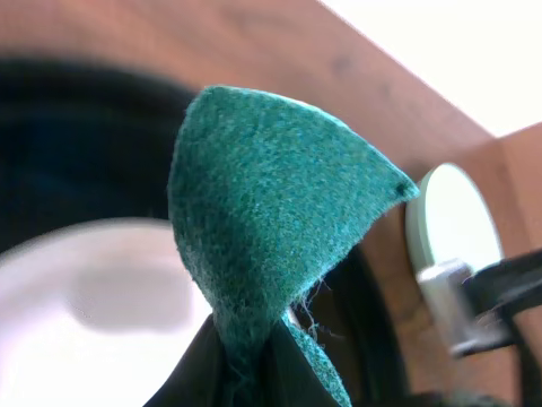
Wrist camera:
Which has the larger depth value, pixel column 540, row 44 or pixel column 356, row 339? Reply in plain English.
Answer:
Ranking pixel column 540, row 44 and pixel column 356, row 339 by depth, the farther comes out as pixel column 540, row 44.
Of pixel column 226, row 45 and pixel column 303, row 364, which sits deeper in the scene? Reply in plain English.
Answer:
For pixel column 226, row 45 versus pixel column 303, row 364, the deeper object is pixel column 226, row 45.
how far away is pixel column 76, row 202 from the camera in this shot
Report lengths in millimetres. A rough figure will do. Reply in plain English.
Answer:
The camera is separated from pixel column 76, row 202 by 155 mm.
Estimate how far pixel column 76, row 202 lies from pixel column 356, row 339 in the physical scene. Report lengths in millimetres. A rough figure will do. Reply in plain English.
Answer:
The 3D distance between pixel column 356, row 339 and pixel column 76, row 202 comes to 204 mm.
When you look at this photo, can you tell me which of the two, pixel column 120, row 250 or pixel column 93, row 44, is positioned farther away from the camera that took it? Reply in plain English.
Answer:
As for pixel column 120, row 250 and pixel column 93, row 44, the farther away is pixel column 93, row 44.
